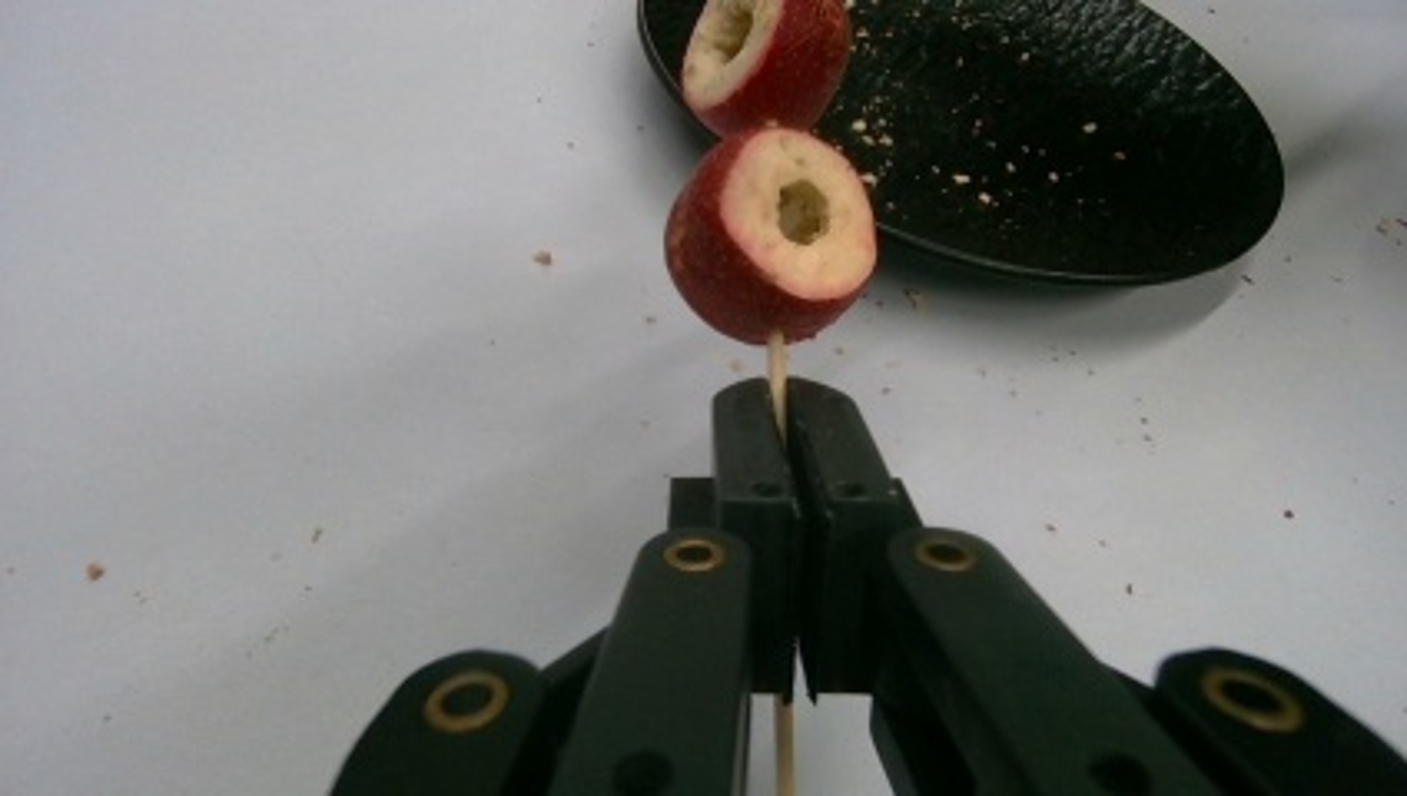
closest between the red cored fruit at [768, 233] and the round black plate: The red cored fruit.
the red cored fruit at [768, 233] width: 24 millimeters.
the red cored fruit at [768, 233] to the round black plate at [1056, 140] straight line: 195 millimeters.
